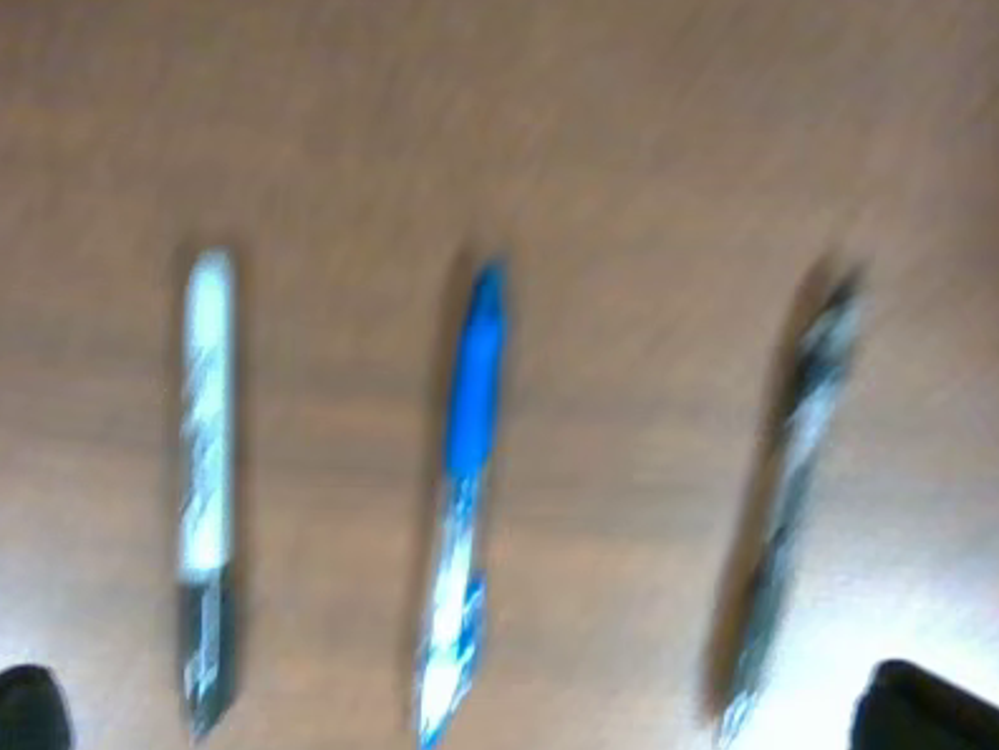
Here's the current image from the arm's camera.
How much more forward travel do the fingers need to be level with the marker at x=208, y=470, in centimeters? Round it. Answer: 13 cm ahead.
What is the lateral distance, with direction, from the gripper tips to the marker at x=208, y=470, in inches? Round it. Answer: Maybe 3 in left.
